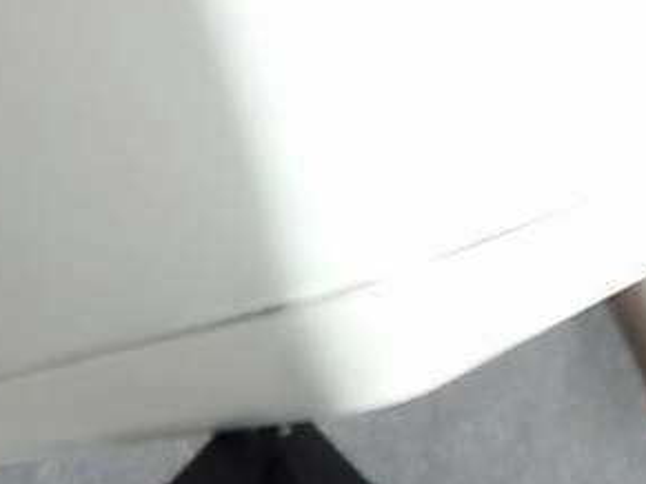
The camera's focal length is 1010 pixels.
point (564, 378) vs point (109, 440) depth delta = 36.2 centimeters
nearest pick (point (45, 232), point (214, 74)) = point (214, 74)
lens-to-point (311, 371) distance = 10.3 centimeters
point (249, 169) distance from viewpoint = 10.3 centimeters
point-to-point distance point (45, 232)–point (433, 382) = 5.5 centimeters
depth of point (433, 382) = 10.5 centimeters
